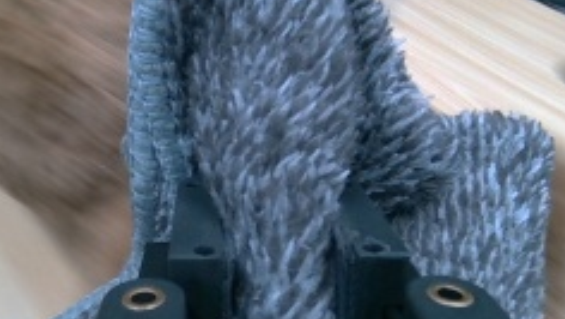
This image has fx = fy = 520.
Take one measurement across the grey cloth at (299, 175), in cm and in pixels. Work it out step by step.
True size: about 9.9 cm
Edges: (129, 169), (548, 184)
Size in the image = sqrt((548 - 129)^2 + (184 - 169)^2) = 419 px
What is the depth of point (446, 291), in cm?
7.1
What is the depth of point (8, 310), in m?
0.252
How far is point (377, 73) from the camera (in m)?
0.119
